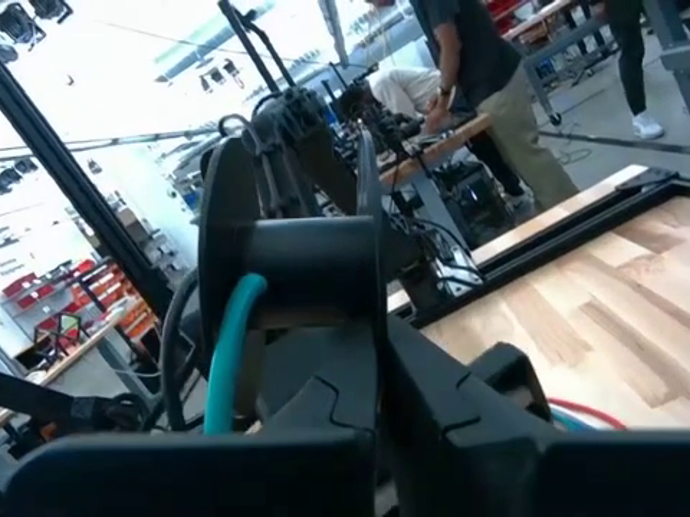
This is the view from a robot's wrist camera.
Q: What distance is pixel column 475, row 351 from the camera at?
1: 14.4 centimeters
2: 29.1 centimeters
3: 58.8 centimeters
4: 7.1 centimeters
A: 3: 58.8 centimeters
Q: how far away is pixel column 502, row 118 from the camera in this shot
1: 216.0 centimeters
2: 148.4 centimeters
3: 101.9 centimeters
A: 1: 216.0 centimeters
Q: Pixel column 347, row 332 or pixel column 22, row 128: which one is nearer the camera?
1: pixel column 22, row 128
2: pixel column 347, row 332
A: 2: pixel column 347, row 332
